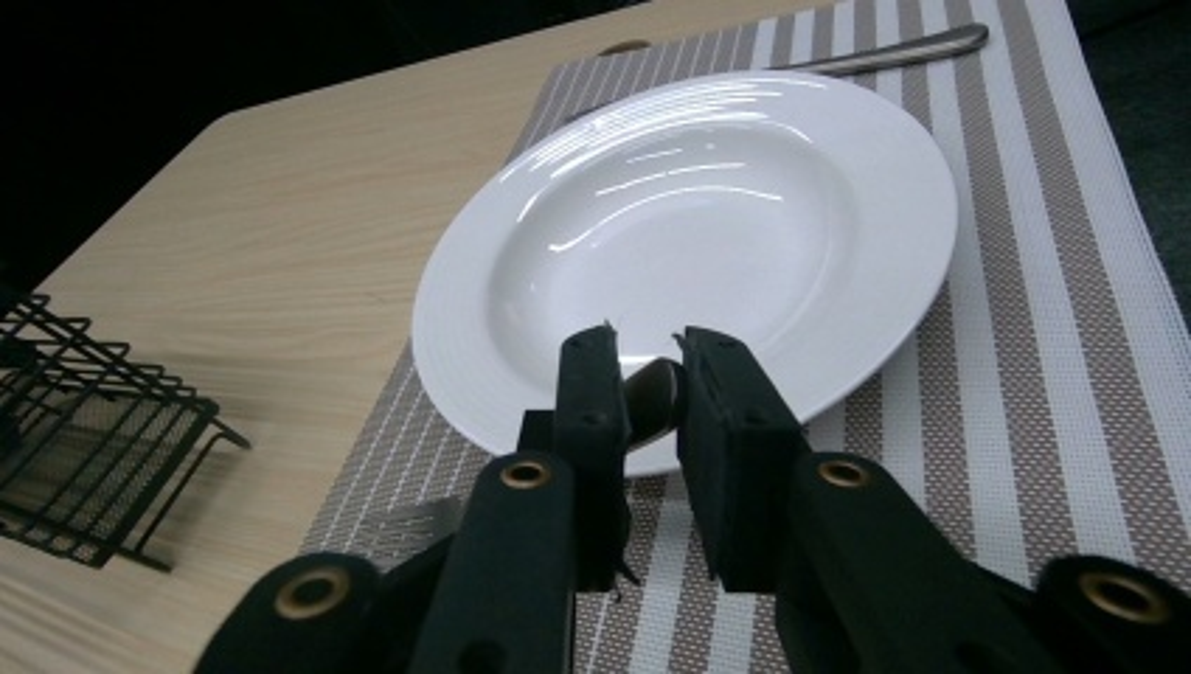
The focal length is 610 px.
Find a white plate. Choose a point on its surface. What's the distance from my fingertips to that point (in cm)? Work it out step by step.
Where the fingertips would meet: pixel (642, 372), depth ≈ 11.2 cm
White plate: pixel (734, 206), depth ≈ 27.3 cm
Forward = object depth − fingertip depth = 27.3 − 11.2 = 16.1 cm
Right of the fingertips ≈ 5.4 cm
Down from the fingertips ≈ -6.5 cm
Distance = √(forward² + right² + down²) = √(16.1² + 5.4² + (-6.5)²) = 18.2 cm
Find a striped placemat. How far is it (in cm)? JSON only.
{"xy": [1018, 414], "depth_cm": 18.3}
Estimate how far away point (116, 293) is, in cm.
49.5
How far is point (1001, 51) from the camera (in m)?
0.287
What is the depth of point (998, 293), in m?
0.210
